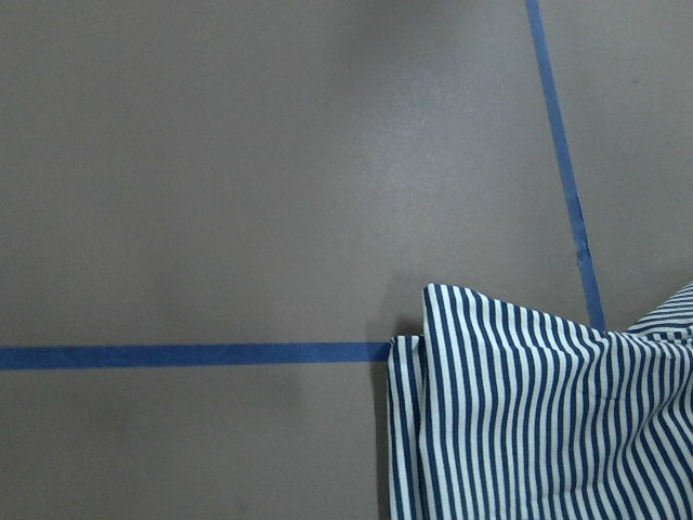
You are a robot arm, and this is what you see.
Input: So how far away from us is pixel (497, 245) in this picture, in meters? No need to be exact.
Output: Its depth is about 0.29 meters.
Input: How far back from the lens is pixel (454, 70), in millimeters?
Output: Depth: 320 millimeters.
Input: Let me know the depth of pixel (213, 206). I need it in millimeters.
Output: It's about 257 millimeters away.
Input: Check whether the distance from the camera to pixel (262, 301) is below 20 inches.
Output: Yep.
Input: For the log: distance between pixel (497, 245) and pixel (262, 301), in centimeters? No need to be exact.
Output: Best guess: 14 centimeters.
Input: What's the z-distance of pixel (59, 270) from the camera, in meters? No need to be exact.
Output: 0.23 meters.
